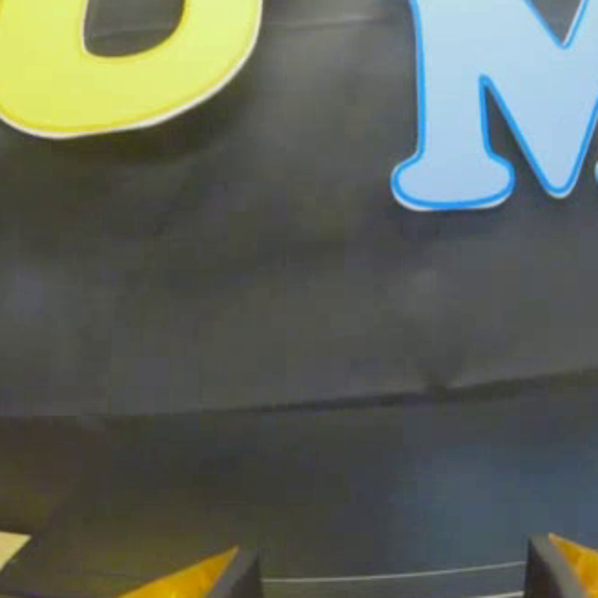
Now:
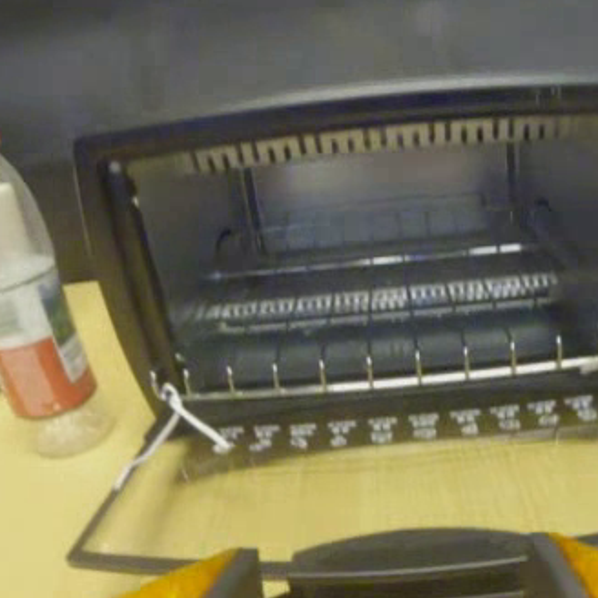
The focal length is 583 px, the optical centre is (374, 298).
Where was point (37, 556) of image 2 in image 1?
out of view
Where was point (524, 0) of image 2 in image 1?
[531, 265]
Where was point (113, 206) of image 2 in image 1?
out of view
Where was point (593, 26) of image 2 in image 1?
out of view
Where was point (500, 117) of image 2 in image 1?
out of view
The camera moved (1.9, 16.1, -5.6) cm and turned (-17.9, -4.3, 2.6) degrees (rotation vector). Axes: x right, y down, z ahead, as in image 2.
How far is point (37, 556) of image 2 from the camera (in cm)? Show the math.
Match in image 1: out of view, so can't triangulate
Depth by eye ≈ 24.5 cm
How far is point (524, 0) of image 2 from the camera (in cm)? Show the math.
Match in image 1: (531, 265)
Lens distortion: too large to triangulate
Depth by eye ≈ 53.5 cm
